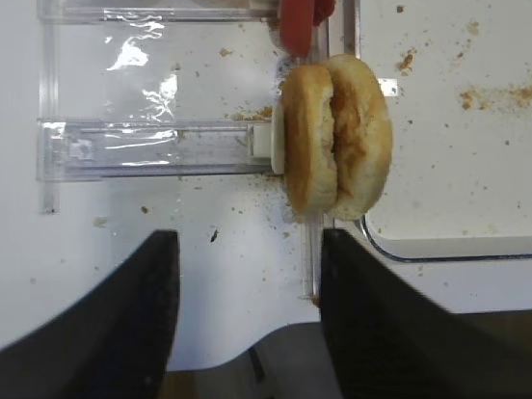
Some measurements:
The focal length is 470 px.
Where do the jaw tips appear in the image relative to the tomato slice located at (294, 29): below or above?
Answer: below
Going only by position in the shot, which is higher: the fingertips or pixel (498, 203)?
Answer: pixel (498, 203)
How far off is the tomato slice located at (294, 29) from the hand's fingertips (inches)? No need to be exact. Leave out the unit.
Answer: 7
